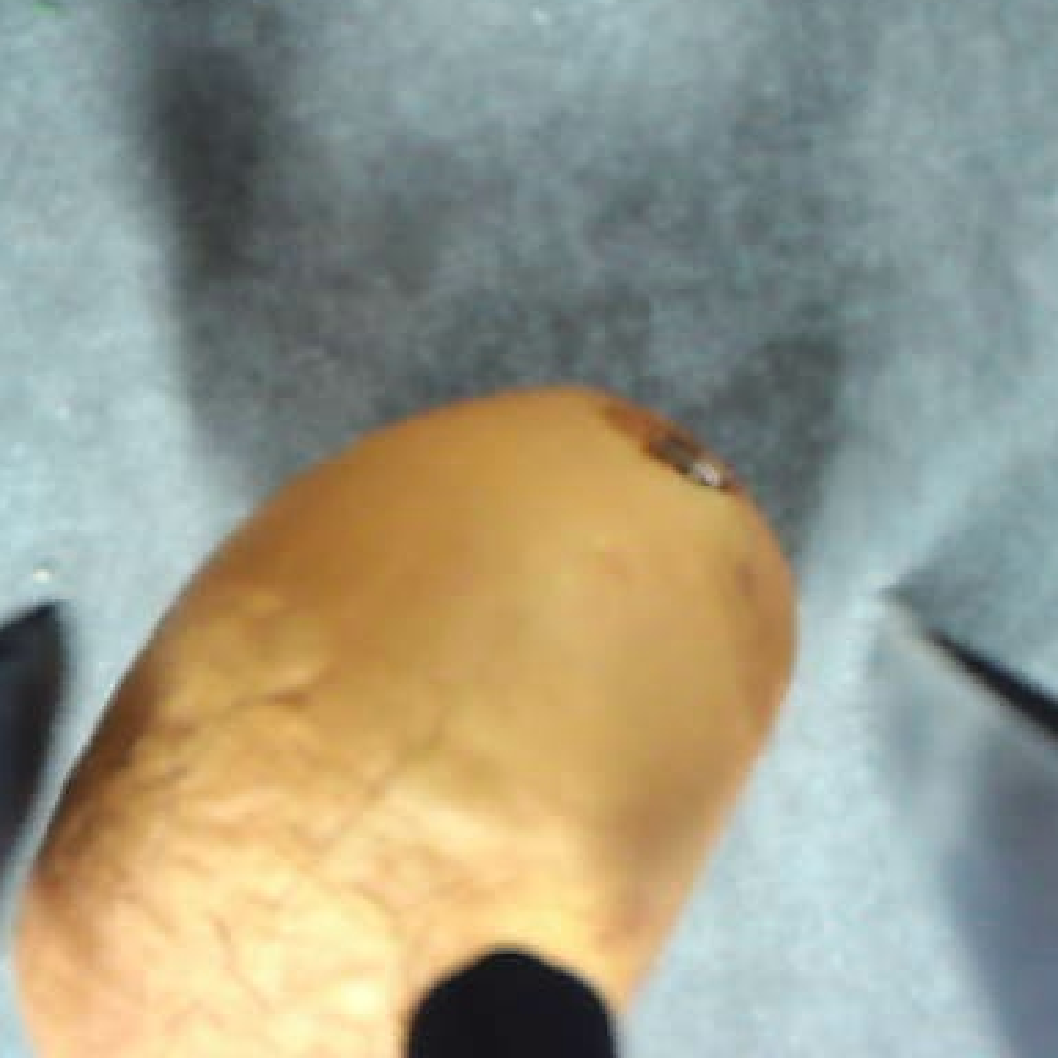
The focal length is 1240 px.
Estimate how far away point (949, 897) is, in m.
0.116
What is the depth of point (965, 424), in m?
0.129
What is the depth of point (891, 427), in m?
0.131
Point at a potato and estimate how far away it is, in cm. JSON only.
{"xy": [421, 702], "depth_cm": 10.3}
